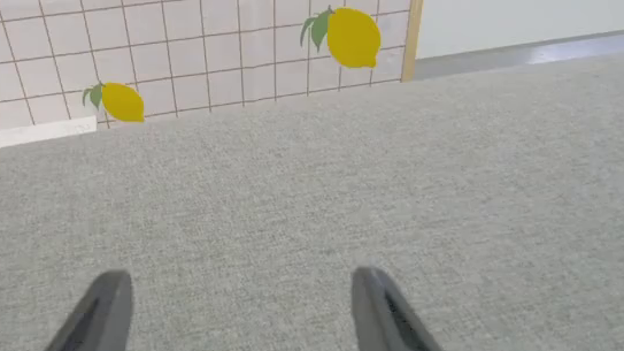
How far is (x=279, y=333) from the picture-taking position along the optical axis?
16.1 centimetres

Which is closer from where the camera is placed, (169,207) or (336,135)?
(169,207)

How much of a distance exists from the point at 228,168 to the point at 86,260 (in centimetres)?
7.4

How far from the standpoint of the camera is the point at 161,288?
6.89 inches

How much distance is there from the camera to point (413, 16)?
0.869 metres

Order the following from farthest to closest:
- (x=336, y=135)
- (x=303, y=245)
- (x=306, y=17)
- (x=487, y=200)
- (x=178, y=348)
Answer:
(x=306, y=17) → (x=336, y=135) → (x=487, y=200) → (x=303, y=245) → (x=178, y=348)

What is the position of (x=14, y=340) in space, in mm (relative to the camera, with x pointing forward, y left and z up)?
(155, 89, -49)

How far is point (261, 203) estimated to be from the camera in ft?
0.708

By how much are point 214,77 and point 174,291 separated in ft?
2.194

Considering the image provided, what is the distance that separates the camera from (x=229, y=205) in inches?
8.44

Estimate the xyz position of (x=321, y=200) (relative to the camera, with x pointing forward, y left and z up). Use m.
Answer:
(0.217, -0.003, -0.010)

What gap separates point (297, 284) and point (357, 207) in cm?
4.7

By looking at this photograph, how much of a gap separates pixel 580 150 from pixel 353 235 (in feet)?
0.362

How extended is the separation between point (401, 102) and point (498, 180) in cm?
7.8

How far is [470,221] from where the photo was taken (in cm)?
20.6

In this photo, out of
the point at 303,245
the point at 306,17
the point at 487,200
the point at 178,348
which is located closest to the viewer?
the point at 178,348

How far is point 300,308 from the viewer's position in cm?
16.9

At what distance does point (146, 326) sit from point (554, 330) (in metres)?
0.115

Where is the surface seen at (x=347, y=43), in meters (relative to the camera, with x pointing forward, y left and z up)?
(0.855, -0.046, 0.186)

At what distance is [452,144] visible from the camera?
10.03 inches

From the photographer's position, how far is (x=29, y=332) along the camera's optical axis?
0.158 metres

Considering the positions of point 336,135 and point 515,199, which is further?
point 336,135
